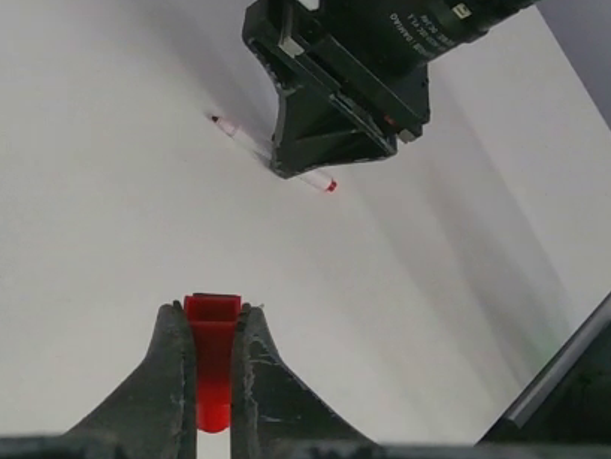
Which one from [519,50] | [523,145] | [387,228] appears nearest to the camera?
[387,228]

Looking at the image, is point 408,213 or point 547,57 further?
point 547,57

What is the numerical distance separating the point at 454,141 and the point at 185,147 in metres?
0.225

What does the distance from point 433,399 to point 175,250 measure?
7.22 inches

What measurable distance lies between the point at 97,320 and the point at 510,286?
30.1 cm

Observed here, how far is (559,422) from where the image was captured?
0.438 meters

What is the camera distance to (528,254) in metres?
0.496

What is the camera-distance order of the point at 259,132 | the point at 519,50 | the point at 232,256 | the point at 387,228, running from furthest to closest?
the point at 519,50 → the point at 387,228 → the point at 259,132 → the point at 232,256

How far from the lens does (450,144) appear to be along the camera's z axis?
0.486m

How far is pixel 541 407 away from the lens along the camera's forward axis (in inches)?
17.33

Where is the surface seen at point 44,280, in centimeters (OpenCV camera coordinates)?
(-11.9, 2.3, 27.8)

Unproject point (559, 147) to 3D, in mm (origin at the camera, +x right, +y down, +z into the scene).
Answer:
(211, -69, 571)

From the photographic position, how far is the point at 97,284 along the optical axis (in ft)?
0.961

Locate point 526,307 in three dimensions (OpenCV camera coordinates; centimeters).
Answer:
(15.4, 5.5, 47.4)

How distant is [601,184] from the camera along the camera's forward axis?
0.590 meters

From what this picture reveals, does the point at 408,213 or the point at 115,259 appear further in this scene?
the point at 408,213

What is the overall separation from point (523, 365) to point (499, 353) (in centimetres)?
2.3

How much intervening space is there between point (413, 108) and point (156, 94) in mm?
140

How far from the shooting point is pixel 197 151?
352mm

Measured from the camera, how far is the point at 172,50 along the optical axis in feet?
1.195

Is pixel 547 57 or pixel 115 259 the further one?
pixel 547 57

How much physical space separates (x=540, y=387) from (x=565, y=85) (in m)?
0.296

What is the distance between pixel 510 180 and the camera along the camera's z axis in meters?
0.513
